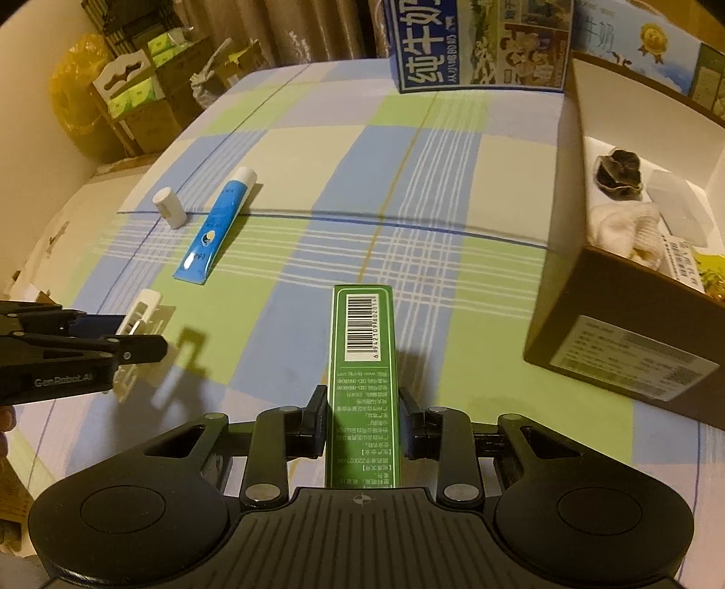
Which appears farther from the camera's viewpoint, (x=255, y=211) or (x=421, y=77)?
(x=421, y=77)

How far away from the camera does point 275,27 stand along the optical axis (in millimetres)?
1187

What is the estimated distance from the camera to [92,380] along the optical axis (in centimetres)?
12.7

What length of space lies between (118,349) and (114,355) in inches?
0.77

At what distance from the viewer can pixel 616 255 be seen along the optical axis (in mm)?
108

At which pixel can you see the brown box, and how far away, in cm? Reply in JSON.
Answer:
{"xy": [635, 354], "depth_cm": 14.2}

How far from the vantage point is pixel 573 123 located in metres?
0.186

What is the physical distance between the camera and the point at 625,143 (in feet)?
0.966

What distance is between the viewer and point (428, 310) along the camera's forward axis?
24.5 cm

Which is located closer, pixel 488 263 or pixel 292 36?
pixel 488 263

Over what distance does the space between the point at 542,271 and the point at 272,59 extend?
1.755 metres

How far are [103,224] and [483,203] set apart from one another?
48.68 inches

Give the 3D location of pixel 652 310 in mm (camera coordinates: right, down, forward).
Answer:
(135, -1, 114)

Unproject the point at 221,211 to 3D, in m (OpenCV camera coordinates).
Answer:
(-0.143, -0.105, 0.320)

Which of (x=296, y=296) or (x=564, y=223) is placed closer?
(x=564, y=223)

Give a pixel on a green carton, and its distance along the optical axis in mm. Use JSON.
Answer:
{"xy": [363, 363], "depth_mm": 134}

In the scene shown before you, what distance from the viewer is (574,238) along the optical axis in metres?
0.135

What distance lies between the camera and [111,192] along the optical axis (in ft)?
3.419

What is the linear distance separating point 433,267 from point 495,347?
81 mm
